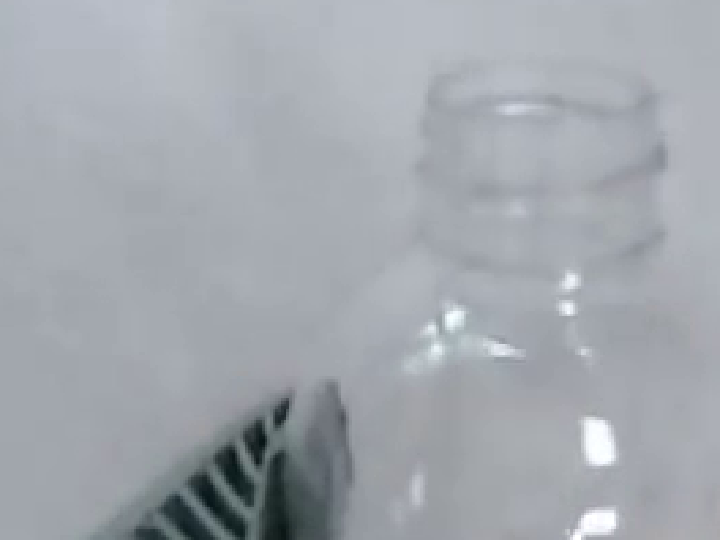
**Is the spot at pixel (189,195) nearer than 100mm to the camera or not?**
nope

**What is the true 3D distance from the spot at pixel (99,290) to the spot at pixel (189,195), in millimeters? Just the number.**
19

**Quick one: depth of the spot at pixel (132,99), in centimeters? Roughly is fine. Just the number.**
19

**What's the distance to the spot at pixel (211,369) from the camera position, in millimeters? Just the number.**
180

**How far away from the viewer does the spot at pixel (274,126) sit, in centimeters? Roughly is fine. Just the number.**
18

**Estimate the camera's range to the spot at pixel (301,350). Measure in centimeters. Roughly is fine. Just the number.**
18

